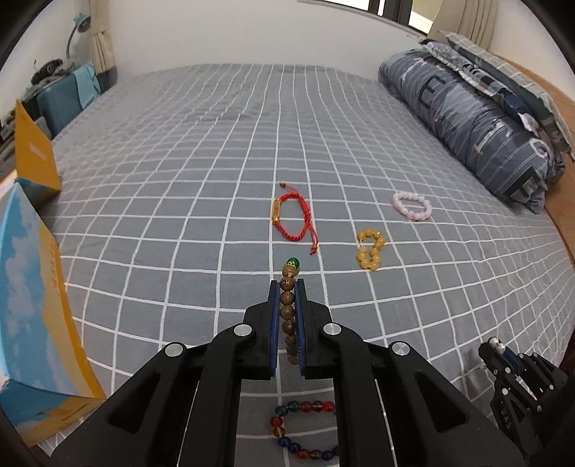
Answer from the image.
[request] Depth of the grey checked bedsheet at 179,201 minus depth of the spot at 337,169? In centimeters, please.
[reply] Around -9.1 cm
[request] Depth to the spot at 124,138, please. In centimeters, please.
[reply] Around 39.8 cm
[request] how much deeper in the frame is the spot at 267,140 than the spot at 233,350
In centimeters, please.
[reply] Around 34.0 cm
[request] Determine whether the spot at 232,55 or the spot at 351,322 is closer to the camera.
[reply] The spot at 351,322
